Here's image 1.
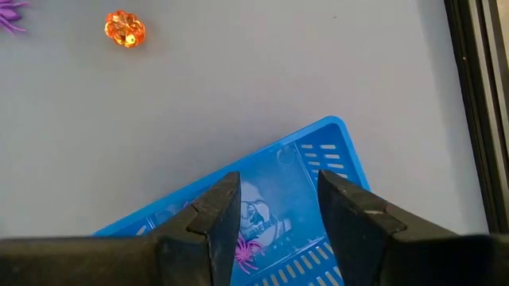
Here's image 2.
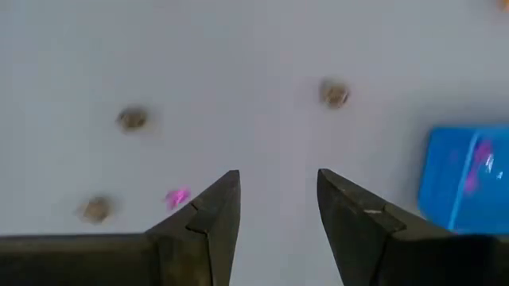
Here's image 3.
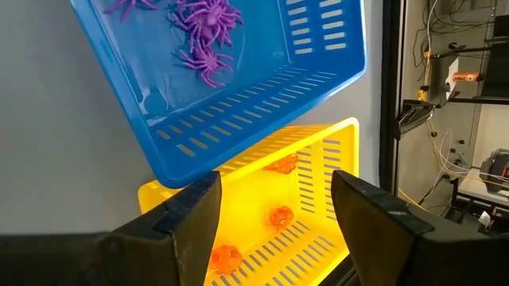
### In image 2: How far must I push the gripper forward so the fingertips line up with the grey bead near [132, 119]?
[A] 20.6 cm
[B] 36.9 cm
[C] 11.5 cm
[C]

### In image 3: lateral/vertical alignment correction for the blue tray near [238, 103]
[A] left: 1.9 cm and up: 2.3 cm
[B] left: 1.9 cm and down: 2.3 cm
[A]

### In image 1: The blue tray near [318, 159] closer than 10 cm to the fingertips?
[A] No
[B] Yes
[B]

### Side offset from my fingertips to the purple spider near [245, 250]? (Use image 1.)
Left: 1.6 cm

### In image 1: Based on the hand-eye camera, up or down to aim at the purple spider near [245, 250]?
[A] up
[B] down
[B]

